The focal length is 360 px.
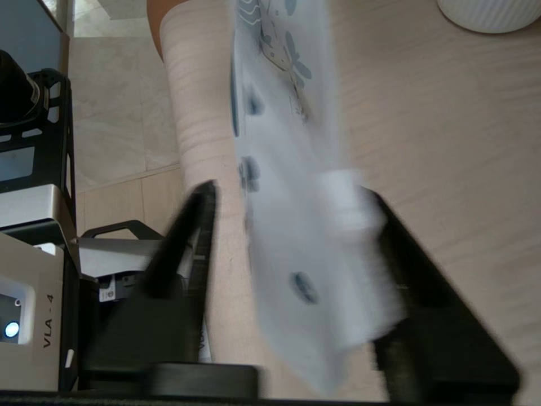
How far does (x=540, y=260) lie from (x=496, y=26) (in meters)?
0.197

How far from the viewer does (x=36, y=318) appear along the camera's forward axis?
1.288 ft

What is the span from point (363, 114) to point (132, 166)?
115.8cm

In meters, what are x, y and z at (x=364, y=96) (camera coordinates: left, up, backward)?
(-0.079, 0.089, -0.310)

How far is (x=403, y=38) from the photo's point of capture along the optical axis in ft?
1.099

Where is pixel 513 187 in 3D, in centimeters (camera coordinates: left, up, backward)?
(-16.7, 1.1, -25.6)

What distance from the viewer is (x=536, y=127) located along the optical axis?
27.8 cm

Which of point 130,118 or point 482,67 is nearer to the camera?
point 482,67

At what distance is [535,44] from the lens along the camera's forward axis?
1.021ft

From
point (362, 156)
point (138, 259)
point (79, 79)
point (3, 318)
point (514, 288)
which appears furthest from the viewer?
point (79, 79)

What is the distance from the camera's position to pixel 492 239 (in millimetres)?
240

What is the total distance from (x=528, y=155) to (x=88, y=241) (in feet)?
2.894

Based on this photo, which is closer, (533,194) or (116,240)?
(533,194)

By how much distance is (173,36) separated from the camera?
0.361 metres

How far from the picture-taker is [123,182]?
1271 mm

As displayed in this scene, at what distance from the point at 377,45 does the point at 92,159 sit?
1.276 meters

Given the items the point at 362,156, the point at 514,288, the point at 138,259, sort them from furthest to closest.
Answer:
the point at 138,259, the point at 362,156, the point at 514,288

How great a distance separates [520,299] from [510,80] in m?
0.181

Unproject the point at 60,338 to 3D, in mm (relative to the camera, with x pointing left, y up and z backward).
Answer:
(253, -163, -422)

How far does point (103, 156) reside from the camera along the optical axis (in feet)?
4.414

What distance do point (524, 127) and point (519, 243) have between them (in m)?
0.099

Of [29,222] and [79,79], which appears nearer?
[29,222]

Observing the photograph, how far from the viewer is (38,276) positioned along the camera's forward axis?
1.337 feet
